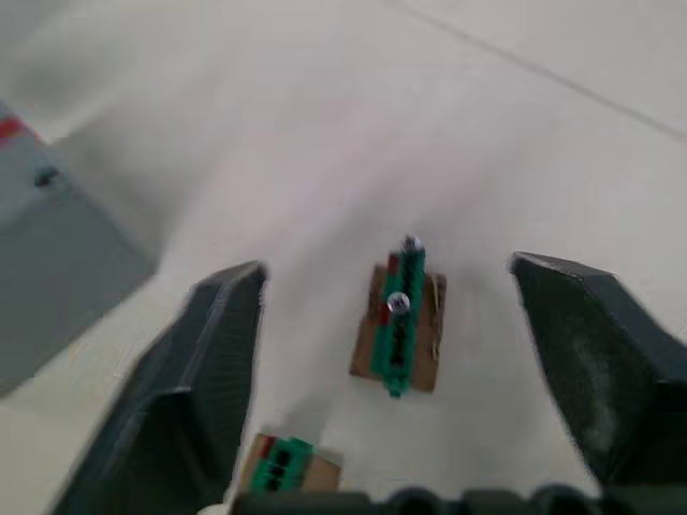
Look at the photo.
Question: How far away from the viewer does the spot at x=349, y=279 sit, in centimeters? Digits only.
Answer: 15.1

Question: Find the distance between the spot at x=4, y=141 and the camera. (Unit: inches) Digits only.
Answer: 5.0

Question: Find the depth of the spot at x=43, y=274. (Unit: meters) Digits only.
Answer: 0.129

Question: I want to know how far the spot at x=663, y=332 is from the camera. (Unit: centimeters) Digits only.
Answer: 6.3

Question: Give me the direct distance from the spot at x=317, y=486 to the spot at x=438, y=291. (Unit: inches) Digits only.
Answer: 2.7

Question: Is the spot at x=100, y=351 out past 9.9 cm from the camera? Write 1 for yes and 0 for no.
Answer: 1

